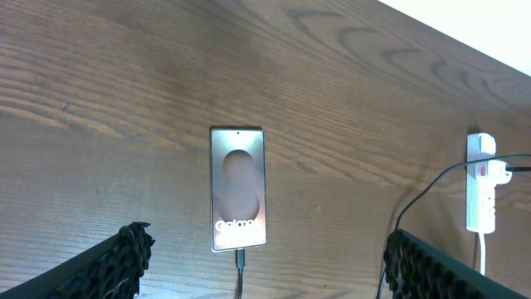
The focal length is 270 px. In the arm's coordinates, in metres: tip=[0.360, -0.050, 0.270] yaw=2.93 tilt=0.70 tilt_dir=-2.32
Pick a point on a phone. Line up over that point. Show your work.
Phone: at (236, 142)
Spot straight below the gripper: (181, 201)
Gap right in the image ≈ 0.070 m
Gap up in the image ≈ 0.080 m
Image right, in the arm's axes = (cos(yaw), sin(yaw)) = (cos(2.93), sin(2.93)) = (-0.978, 0.210)
Image up, in the arm's axes = (-sin(yaw), cos(yaw)) = (-0.210, -0.978)
Move = gap right × image right + gap up × image up = 0.070 × (-0.978, 0.210) + 0.080 × (-0.210, -0.978) = (-0.085, -0.064) m
Goal = tip + move = (0.360, -0.050) + (-0.085, -0.064) = (0.275, -0.114) m
Length of the move = √((-0.085)² + (-0.064)²) = 0.106 m
Lined up before moving (within 0.02 m)? 0.106 ≥ 0.02, so no
